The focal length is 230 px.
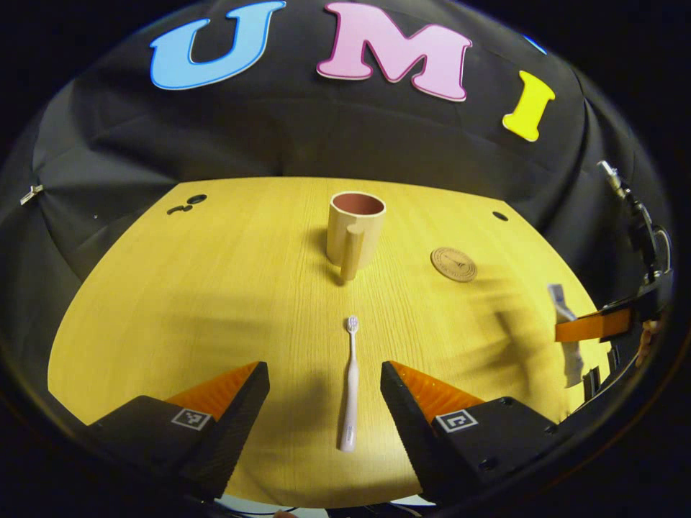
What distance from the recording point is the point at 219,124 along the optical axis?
0.409 metres

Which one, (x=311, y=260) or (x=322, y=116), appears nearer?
(x=311, y=260)

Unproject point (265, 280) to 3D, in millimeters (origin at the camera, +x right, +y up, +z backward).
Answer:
(-110, -34, -304)

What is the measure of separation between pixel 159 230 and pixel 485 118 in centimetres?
86.2

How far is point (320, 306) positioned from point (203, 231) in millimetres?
287

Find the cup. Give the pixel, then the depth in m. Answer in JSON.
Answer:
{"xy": [353, 230], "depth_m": 0.262}

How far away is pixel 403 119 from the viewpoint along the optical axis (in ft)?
1.495

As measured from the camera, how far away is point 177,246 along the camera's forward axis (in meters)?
0.331

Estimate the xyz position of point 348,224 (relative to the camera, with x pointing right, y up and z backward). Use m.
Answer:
(0.005, 0.051, -0.295)

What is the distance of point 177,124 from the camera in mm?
363

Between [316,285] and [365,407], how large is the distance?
0.614 feet

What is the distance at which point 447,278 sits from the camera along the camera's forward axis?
0.352 m

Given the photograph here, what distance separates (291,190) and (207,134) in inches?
11.40

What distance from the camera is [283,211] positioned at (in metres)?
0.462

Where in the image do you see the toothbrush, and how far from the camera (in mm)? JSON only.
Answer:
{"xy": [352, 388], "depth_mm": 196}

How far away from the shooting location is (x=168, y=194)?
0.491 m

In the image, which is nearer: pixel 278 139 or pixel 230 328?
pixel 230 328

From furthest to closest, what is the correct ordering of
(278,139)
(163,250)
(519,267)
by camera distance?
(278,139) → (519,267) → (163,250)

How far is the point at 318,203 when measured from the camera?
1.636 ft
